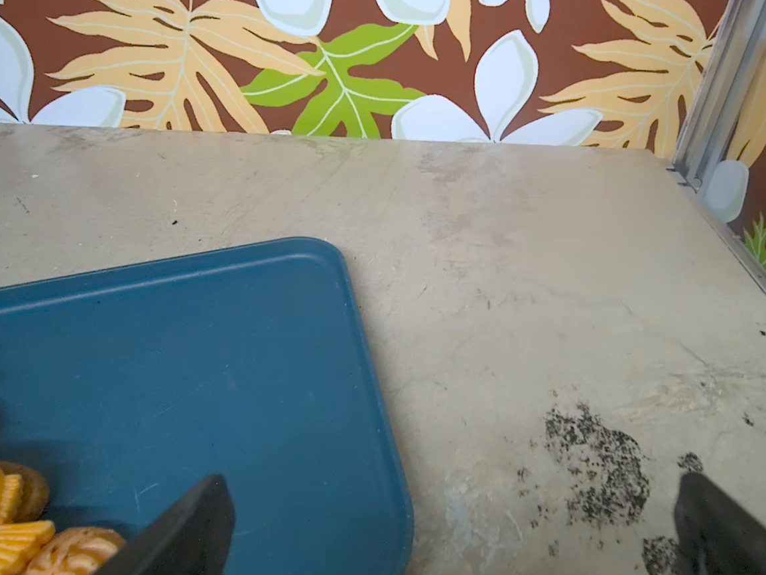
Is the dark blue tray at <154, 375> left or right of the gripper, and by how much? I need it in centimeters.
Approximately 15.7 centimeters left.

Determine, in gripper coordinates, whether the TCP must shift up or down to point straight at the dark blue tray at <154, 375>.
Move the gripper down.

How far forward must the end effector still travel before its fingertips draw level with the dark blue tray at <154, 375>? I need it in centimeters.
I'd say 11.8 centimeters.

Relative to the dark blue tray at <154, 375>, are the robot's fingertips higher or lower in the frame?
The robot's fingertips are lower in the frame.

